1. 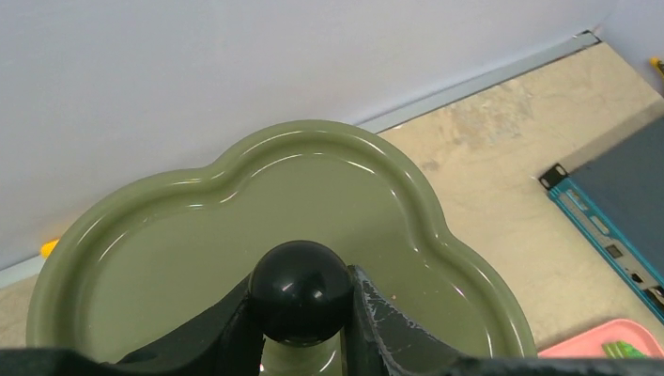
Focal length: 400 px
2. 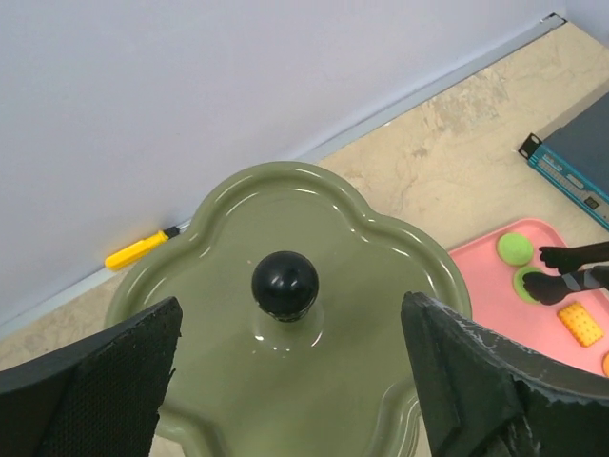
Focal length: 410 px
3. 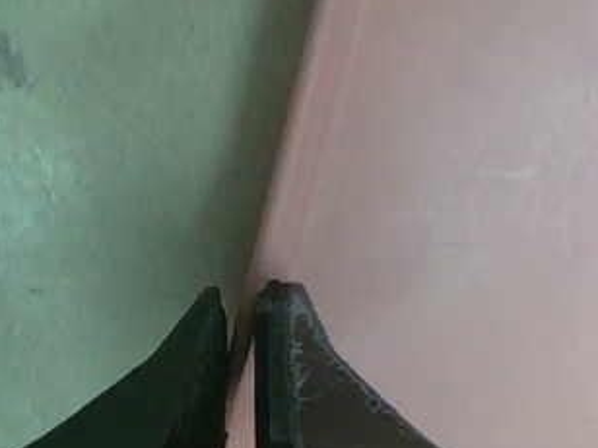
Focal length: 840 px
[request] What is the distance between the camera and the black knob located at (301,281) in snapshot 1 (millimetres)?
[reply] It's 111mm away.
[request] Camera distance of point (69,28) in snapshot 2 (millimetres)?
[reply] Estimated at 318mm.
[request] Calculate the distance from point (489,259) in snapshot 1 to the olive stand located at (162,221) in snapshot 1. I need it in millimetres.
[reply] My estimate is 381mm.
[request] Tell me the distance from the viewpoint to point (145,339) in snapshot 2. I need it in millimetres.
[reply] I'd estimate 114mm.
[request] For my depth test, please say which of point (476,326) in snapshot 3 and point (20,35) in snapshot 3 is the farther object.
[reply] I'd go with point (476,326) in snapshot 3.
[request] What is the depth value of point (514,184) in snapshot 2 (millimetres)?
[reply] 553mm, roughly.
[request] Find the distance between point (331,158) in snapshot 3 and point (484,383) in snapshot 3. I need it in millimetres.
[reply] Roughly 55mm in a straight line.
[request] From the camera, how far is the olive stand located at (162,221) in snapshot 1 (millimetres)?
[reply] I'd say 191mm.
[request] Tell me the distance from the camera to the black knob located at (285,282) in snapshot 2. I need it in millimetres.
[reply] That's 171mm.
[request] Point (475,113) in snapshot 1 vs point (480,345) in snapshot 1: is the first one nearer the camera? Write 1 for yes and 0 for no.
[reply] 0
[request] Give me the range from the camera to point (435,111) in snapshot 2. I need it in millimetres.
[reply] I'd say 614mm.
